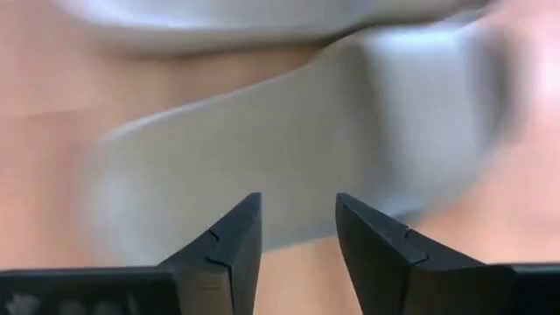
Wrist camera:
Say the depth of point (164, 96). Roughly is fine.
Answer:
16 centimeters
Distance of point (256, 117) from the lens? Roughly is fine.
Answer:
17 centimeters
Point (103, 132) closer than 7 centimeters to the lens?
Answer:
No
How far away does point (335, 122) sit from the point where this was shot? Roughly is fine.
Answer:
17 centimeters
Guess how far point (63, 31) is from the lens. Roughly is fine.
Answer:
15 centimeters
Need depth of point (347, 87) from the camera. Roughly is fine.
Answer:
17 centimeters
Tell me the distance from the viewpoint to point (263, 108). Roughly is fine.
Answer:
17 centimeters
